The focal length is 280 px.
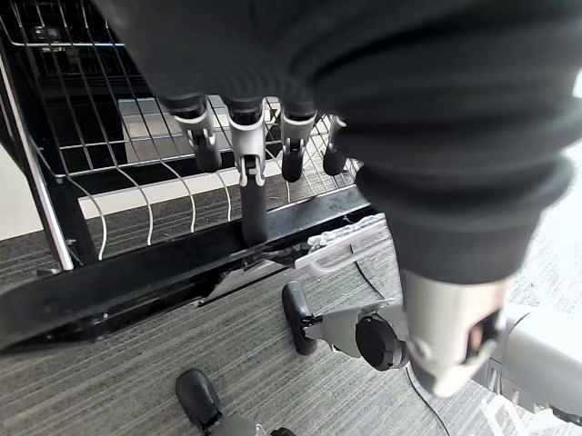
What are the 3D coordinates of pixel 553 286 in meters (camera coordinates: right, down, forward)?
(1.088, 0.225, 1.213)

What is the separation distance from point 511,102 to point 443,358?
0.072m

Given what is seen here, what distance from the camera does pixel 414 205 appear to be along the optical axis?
2.44 inches

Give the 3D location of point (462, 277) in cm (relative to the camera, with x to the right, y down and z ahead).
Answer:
(3.9, 1.0, 6.7)

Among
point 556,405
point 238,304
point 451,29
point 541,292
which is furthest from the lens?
point 541,292

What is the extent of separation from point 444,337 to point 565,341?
12.02 inches

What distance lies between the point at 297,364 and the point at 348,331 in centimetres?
24.8

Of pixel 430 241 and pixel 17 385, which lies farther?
pixel 17 385

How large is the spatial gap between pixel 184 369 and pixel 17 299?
58.4 centimetres

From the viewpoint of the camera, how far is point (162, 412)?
1.931ft

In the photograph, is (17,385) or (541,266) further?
(541,266)

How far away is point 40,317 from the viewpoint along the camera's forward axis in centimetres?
12.8

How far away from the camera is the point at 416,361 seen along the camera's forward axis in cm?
9.6

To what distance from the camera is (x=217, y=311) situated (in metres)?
0.690

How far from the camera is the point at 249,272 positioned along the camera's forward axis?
20.6cm

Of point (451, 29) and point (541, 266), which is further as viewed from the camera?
point (541, 266)

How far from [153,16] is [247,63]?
22mm

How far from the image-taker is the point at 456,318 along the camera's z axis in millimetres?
76

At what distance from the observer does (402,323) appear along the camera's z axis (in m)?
0.446

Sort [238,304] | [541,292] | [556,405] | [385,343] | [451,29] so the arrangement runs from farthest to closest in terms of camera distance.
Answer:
[541,292]
[238,304]
[385,343]
[556,405]
[451,29]

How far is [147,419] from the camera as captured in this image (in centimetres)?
57.6

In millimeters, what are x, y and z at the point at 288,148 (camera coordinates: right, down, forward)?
(-6, -52, 171)

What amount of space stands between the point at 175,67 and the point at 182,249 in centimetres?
10.7
